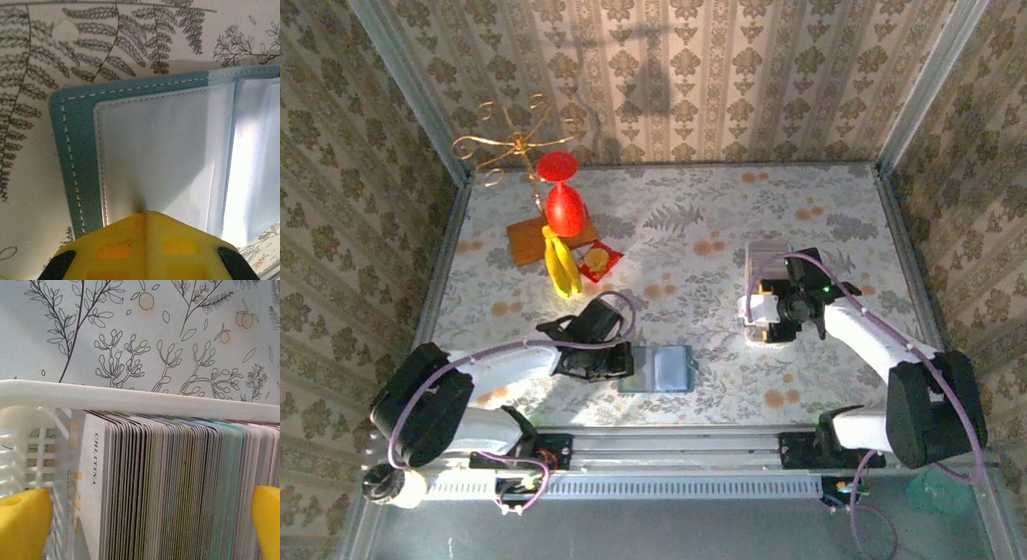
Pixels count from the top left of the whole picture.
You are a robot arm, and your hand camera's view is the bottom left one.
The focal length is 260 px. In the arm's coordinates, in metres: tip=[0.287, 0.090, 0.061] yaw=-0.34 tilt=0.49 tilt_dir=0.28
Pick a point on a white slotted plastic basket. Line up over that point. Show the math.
White slotted plastic basket: at (133, 393)
Spot straight below the gripper: (151, 500)
Gap right in the picture ≈ -0.002 m
Gap up in the picture ≈ 0.039 m
Picture right, in the arm's axes = (cos(yaw), sin(yaw)) = (cos(-0.34), sin(-0.34)) = (0.943, -0.333)
Picture up, in the arm's axes = (-sin(yaw), cos(yaw)) = (0.333, 0.943)
Move = gap right · picture right + gap up · picture up = -0.002 · (0.943, -0.333) + 0.039 · (0.333, 0.943) = (0.011, 0.037) m
New position = tip + move = (0.287, 0.090) + (0.011, 0.037) = (0.298, 0.127) m
Length of the move = √(0.011² + 0.037²) = 0.039 m
Lined up to begin with (within 0.02 m)? 0.039 ≥ 0.02, so no
